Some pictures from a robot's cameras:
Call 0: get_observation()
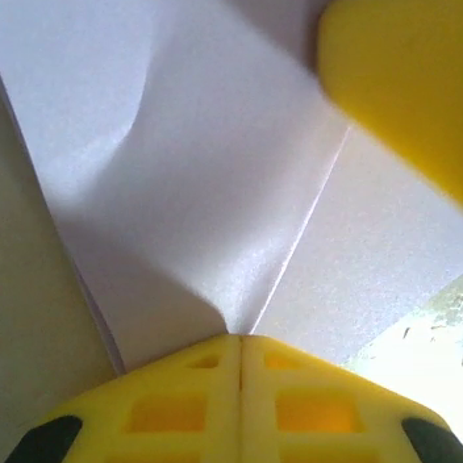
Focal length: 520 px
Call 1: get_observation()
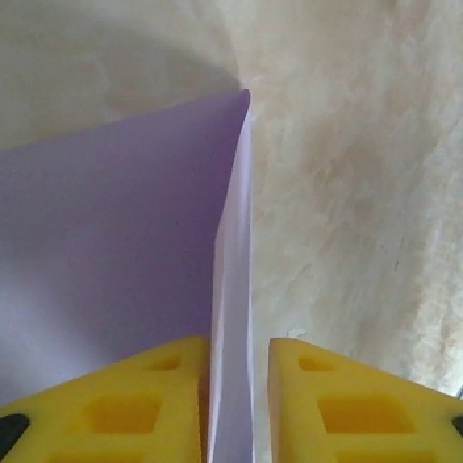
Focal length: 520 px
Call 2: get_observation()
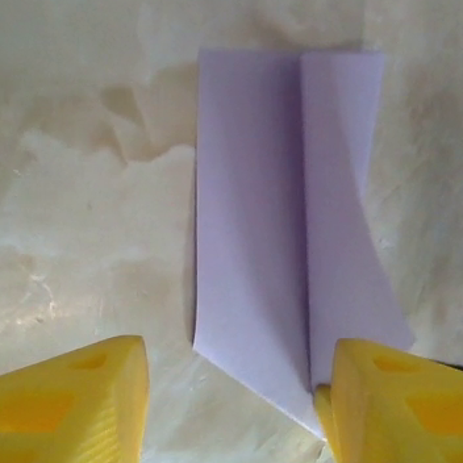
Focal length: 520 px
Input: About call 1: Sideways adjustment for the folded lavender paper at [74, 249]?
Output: 4 cm to the left.
